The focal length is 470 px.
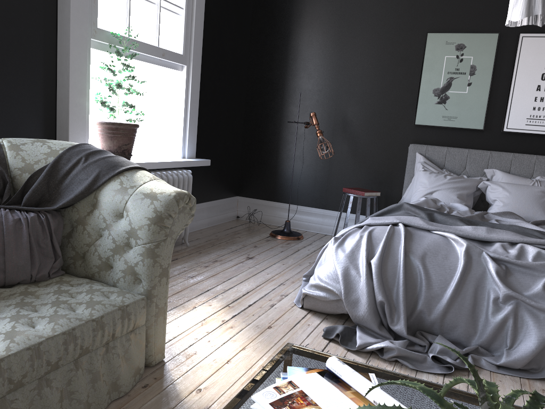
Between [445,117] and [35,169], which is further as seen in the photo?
[445,117]

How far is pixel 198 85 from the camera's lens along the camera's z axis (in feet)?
17.2

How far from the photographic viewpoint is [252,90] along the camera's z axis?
6532mm

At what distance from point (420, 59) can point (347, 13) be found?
3.59 ft

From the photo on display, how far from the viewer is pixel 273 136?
650 centimetres

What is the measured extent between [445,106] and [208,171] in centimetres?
296

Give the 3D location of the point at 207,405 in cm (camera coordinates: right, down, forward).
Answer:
(-31, 91, 224)

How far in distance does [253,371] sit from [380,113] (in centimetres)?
418

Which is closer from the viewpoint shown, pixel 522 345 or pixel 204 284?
pixel 522 345

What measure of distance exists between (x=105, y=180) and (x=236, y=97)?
4.07m

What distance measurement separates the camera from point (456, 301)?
10.0 ft

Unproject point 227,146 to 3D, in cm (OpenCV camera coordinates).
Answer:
(-60, -90, 634)

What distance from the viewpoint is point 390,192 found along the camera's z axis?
5956 mm

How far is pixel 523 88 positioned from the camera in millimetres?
5188

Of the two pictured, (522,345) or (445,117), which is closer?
(522,345)

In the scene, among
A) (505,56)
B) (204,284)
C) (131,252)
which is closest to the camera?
(131,252)

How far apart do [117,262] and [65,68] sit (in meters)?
1.95

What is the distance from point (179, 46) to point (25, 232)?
316cm

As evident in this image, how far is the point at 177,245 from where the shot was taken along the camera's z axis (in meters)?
5.10

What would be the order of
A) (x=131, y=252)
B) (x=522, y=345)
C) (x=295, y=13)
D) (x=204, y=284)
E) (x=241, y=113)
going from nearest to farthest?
1. (x=131, y=252)
2. (x=522, y=345)
3. (x=204, y=284)
4. (x=295, y=13)
5. (x=241, y=113)

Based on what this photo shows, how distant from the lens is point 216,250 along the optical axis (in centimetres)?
504

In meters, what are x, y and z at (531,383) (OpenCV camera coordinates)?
(1.50, 0.99, 2.74)

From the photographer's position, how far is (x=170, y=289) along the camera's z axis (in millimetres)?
3735
